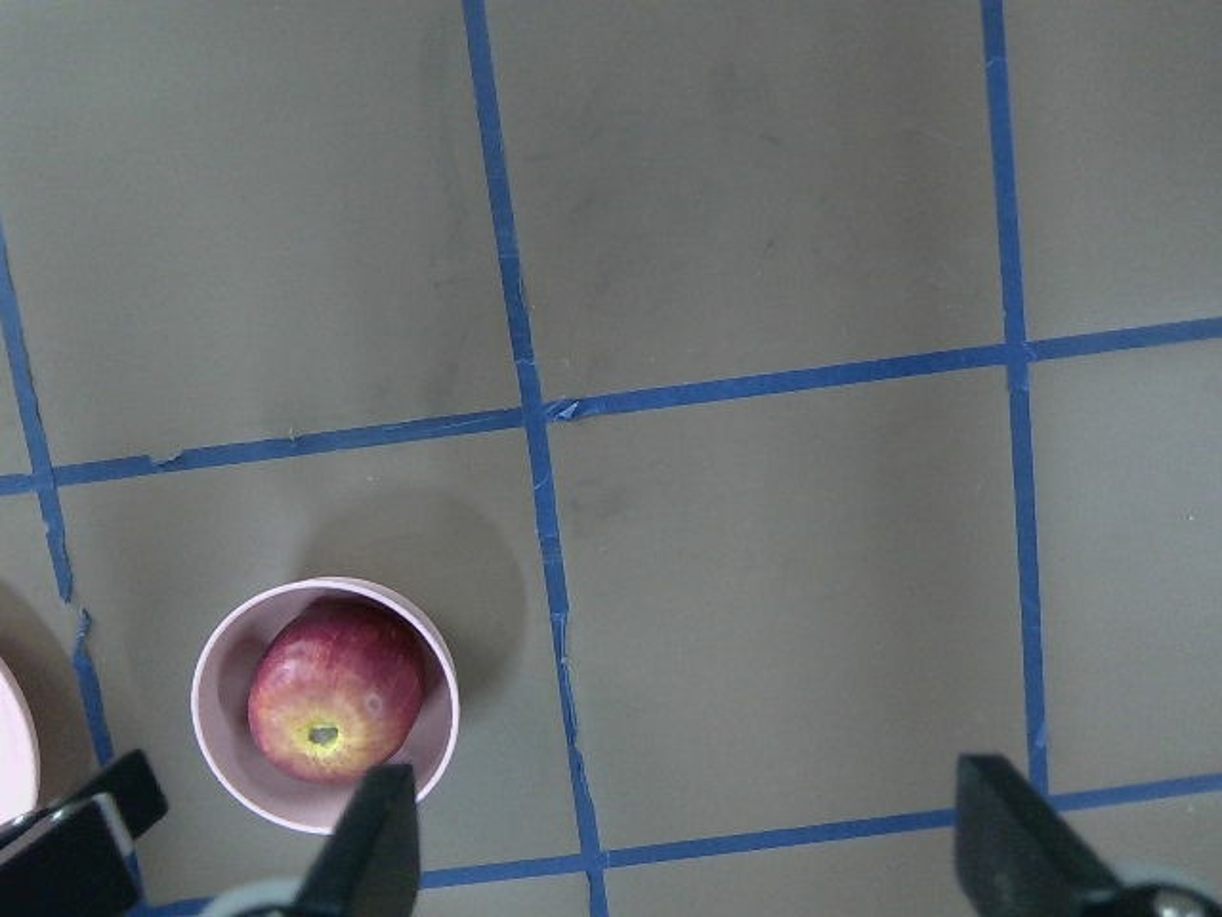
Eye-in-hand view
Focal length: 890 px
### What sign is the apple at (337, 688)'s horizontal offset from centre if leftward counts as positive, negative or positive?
Positive.

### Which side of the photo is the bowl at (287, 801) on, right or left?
Left.

